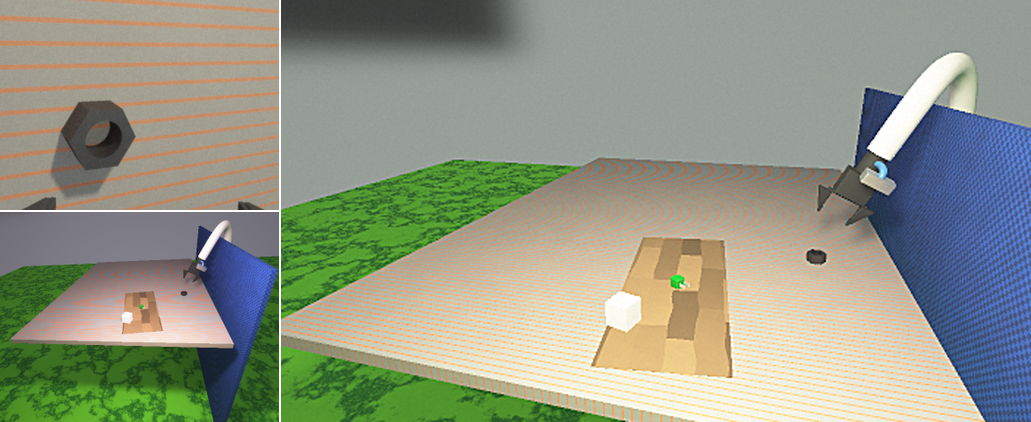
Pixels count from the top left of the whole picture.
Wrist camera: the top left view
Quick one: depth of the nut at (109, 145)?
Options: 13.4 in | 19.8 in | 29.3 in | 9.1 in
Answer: 9.1 in
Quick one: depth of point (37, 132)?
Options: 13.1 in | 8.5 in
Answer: 8.5 in
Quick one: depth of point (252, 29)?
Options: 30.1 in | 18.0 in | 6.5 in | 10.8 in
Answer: 10.8 in
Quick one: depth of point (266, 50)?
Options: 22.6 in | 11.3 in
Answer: 11.3 in
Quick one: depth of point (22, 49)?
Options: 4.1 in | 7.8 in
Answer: 7.8 in
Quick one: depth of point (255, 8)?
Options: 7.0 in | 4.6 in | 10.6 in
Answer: 10.6 in
